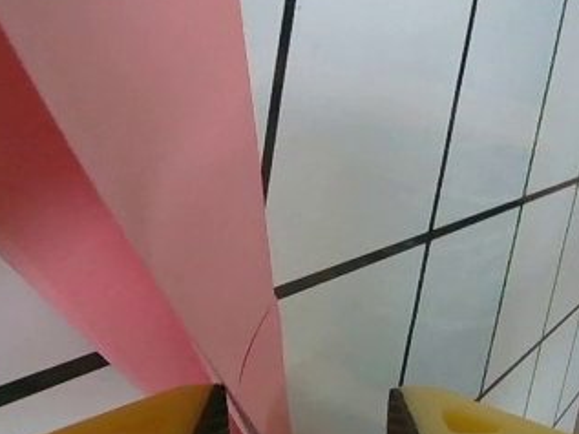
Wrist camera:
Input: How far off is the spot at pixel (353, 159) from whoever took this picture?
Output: 19.4 centimeters
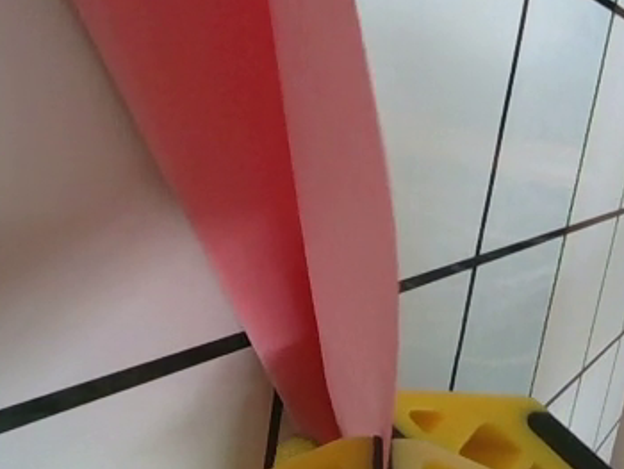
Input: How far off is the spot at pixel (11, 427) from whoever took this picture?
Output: 10.8 centimeters
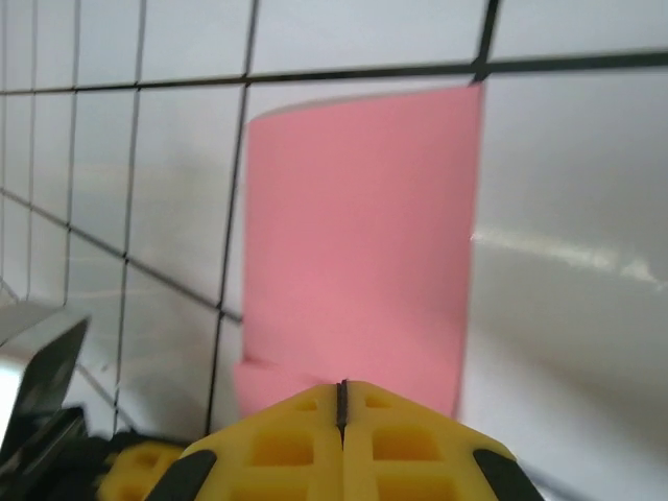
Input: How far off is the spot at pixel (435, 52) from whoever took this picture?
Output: 11.6 centimeters
